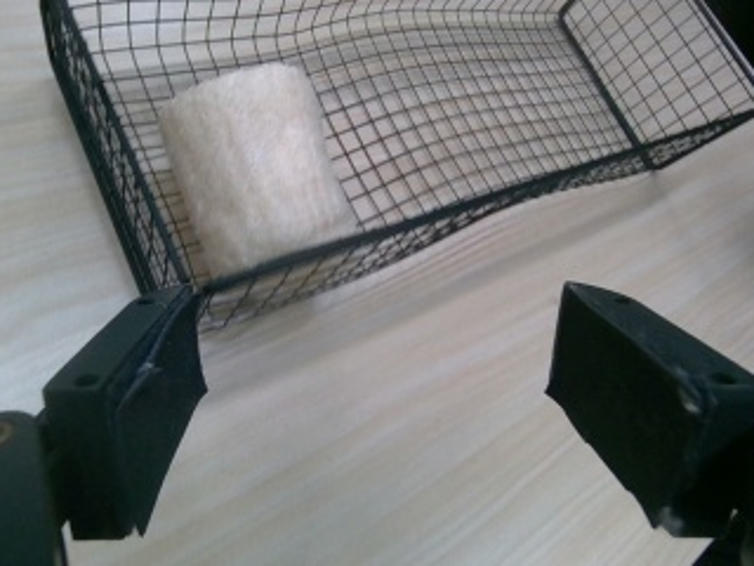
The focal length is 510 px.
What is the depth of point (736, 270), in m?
0.371
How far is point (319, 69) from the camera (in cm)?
28.9
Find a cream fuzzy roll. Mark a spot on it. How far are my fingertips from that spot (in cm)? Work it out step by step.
Where the fingertips would meet: at (371, 317), depth ≈ 11.4 cm
Cream fuzzy roll: at (267, 203), depth ≈ 17.9 cm
Forward = object depth - fingertip depth = 17.9 - 11.4 = 6.5 cm
Right of the fingertips ≈ -3.1 cm
Down from the fingertips ≈ -3.5 cm
Straight-line distance = √(forward² + right² + down²) = √(6.5² + (-3.1)² + (-3.5)²) = 8.0 cm
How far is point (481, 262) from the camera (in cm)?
28.4
